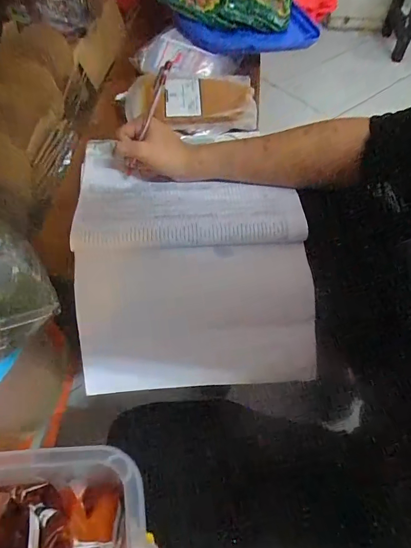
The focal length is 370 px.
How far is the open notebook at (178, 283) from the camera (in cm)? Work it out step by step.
Opposite edges: (109, 141), (109, 394)
Physical span ≈ 34.7 cm
Span in pixels = 394 − 141 = 253 px
Distance = focal length × physical span ÷ span in pixels = 370 × 34.7 ÷ 253 = 50.7 cm
